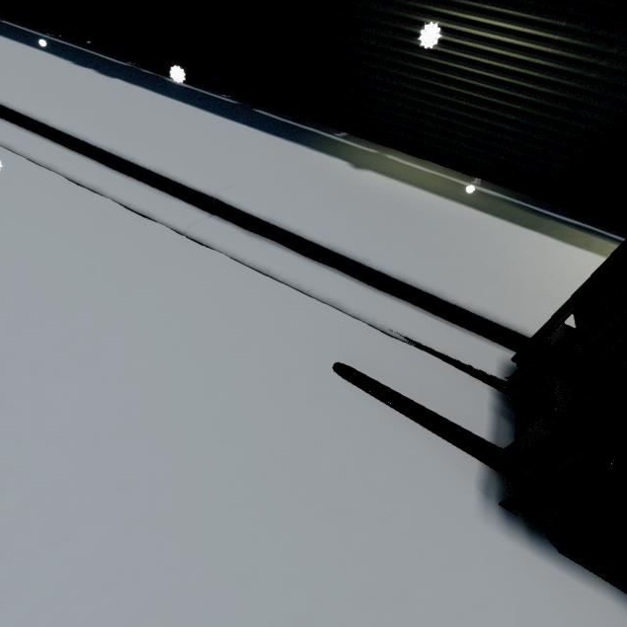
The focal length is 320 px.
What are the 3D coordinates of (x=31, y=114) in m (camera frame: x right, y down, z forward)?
(-3.12, -2.20, 3.49)

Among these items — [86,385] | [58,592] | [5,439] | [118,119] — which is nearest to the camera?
[58,592]

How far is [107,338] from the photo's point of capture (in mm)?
1871

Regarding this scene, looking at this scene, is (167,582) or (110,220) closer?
(167,582)

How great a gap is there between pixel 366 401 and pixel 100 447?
1.38 metres

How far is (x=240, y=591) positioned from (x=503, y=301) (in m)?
2.49

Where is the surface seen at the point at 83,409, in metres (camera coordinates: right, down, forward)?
(-1.12, 0.47, 1.54)

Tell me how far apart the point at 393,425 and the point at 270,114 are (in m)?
6.21

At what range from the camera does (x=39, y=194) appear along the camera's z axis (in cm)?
288

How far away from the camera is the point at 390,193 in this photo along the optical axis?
4.00 metres

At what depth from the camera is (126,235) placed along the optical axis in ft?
8.76

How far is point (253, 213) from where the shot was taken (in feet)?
9.36

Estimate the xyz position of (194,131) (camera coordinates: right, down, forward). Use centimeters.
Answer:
(-159, -242, 421)

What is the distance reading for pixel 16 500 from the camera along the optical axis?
1239 millimetres

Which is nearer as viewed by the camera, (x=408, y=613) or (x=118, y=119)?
(x=408, y=613)

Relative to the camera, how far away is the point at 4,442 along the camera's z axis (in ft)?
4.53

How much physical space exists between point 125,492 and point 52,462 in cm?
35

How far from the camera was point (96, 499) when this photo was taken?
51.1 inches

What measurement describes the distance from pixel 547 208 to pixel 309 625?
601 centimetres

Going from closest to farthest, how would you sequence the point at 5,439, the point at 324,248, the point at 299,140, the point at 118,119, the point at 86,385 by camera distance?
the point at 5,439 → the point at 86,385 → the point at 324,248 → the point at 118,119 → the point at 299,140

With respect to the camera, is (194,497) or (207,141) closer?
(194,497)

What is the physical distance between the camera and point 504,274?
2950 millimetres

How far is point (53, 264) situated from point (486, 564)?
123 inches
